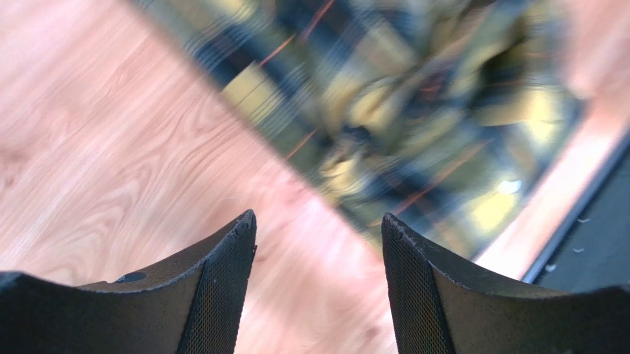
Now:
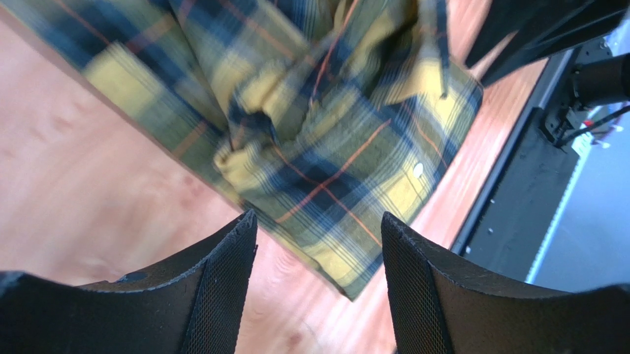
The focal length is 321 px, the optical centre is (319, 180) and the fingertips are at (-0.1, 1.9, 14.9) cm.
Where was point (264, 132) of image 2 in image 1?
[364, 145]
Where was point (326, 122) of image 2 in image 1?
[423, 140]
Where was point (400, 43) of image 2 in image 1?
[505, 64]
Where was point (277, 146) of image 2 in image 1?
[374, 158]
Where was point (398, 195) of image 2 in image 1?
[487, 210]
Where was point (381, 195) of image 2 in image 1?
[469, 210]
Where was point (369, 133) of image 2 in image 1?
[464, 152]
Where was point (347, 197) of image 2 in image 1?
[436, 209]
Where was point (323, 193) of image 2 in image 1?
[414, 204]
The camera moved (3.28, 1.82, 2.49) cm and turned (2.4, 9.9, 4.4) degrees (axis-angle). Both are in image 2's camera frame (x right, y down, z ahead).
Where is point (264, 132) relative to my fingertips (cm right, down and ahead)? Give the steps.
Match in image 1: (364, 145)
Lens distortion: small
Corrected for the turn = (364, 145) rotated by (-2.4, -9.9, -4.4) degrees = (306, 158)
Disparity in x = 306 - 264 = 42 px
Pixels from centre = 306 - 319 = -13 px
Depth = (focal length * move right - pixels from centre * move ahead) / disparity = (321 * 3.28 - (-13) * 2.49) / 42 = (1052.88 - (-32.37)) / 42 = 1085.25 / 42 = 25.8 cm
Right of the camera = (x - centre x) * depth / focal length = (264 - 319) * 25.8 / 321 = -4.4 cm
Down from the camera = (y - centre y) * depth / focal length = (132 - 180) * 25.8 / 321 = -3.9 cm
Offset = (right, down, depth) - fingertips = (-4.4, -3.9, 25.8) - (-0.1, 1.9, 14.9) = (-4.3, -5.8, 10.9) cm
Between the fingers? no
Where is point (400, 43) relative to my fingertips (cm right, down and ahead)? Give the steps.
Match in image 1: (505, 64)
Lens distortion: small
Corrected for the turn = (505, 64) rotated by (-2.4, -9.9, -4.4) degrees = (427, 76)
Disparity in y = 76 - 43 = 33 px
Pixels from centre = 76 - 180 = -104 px
Depth = (focal length * move down - pixels from centre * move ahead) / disparity = (321 * 1.82 - (-104) * 2.49) / 33 = (584.22 - (-258.96)) / 33 = 843.18 / 33 = 25.6 cm
Right of the camera = (x - centre x) * depth / focal length = (400 - 319) * 25.6 / 321 = 6.5 cm
Down from the camera = (y - centre y) * depth / focal length = (43 - 180) * 25.6 / 321 = -10.9 cm
Offset = (right, down, depth) - fingertips = (6.5, -10.9, 25.6) - (-0.1, 1.9, 14.9) = (6.6, -12.8, 10.7) cm
Between the fingers? no
